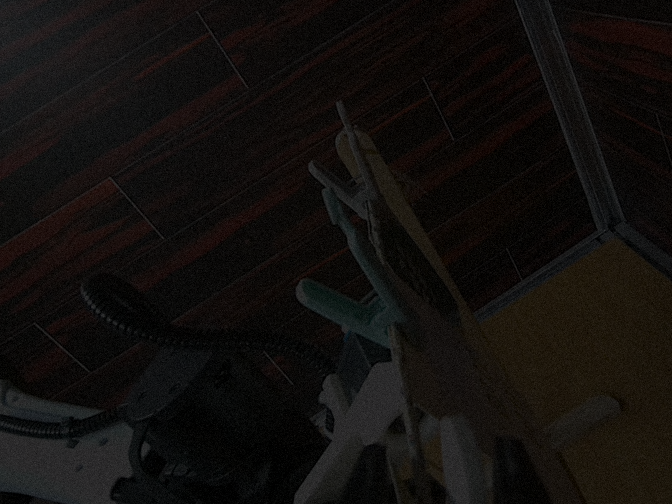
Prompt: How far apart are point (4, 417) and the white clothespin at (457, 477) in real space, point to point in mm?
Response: 420

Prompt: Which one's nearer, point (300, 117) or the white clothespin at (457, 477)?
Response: white clothespin at (457, 477)

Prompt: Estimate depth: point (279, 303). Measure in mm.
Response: 885

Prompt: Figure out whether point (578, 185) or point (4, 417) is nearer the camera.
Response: point (4, 417)

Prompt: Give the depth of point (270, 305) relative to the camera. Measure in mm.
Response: 886

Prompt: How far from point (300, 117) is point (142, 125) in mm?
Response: 219

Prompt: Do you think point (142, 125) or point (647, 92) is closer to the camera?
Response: point (647, 92)

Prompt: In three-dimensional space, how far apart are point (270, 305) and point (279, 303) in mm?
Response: 16

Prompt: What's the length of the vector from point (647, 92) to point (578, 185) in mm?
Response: 333

